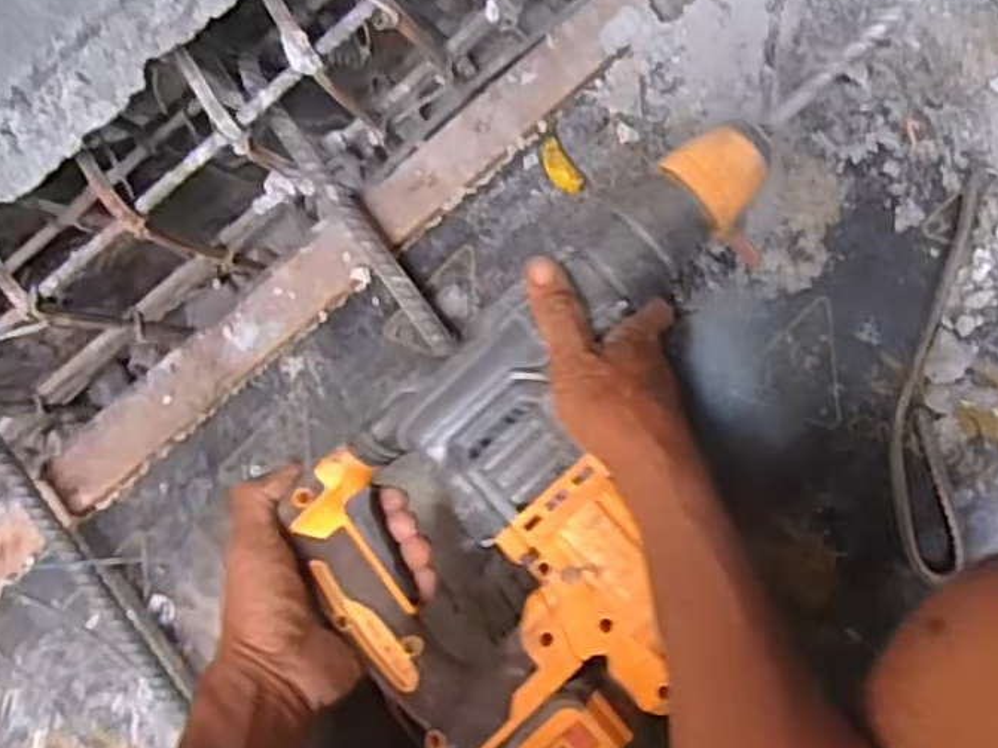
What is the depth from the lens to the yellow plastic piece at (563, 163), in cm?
64.9
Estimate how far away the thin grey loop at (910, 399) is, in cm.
59.5
